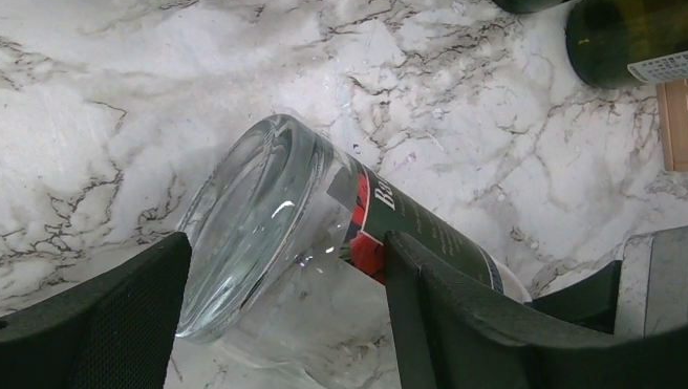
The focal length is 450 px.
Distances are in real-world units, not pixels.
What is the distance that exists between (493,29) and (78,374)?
30.0 centimetres

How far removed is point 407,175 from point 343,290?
0.128 m

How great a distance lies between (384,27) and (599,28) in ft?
0.512

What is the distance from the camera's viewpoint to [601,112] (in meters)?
0.355

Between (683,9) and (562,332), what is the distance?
285mm

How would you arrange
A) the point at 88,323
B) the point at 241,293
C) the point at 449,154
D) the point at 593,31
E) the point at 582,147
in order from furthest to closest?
the point at 582,147, the point at 593,31, the point at 449,154, the point at 241,293, the point at 88,323

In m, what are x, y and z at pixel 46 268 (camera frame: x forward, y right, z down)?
(0.181, -0.125, 0.031)

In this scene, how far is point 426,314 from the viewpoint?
10.1 cm

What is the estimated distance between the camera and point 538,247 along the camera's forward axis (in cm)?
32.5

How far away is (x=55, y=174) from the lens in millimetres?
181

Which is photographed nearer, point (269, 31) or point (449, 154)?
point (269, 31)

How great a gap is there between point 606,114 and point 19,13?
1.245ft

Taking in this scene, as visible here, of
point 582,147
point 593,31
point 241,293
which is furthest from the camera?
point 582,147

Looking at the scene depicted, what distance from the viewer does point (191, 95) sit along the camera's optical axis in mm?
207

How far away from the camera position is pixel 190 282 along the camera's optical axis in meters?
0.144

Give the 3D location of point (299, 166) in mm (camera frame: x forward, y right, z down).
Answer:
(146, -15, -9)

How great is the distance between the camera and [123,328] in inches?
3.52

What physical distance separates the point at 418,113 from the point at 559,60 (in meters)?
0.131

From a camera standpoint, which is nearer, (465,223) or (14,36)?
(14,36)

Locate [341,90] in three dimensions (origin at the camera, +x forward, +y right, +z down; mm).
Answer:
(246, -2, -56)

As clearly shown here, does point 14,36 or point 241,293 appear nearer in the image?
point 241,293

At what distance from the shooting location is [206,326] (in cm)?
14.2

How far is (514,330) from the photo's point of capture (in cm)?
7.3
